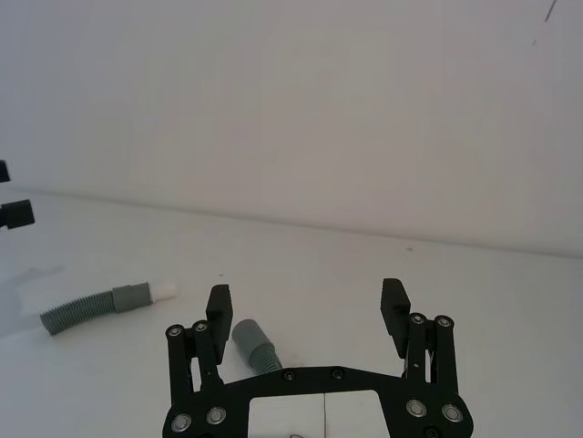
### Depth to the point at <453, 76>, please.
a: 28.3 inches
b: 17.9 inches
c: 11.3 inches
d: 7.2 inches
b

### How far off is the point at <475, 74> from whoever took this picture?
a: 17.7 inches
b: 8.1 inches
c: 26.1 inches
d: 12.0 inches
a

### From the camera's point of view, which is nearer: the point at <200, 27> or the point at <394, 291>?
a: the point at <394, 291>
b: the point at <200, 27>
a

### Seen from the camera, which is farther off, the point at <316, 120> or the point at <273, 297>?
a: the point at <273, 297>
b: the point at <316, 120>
b

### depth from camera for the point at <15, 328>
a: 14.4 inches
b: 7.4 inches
a

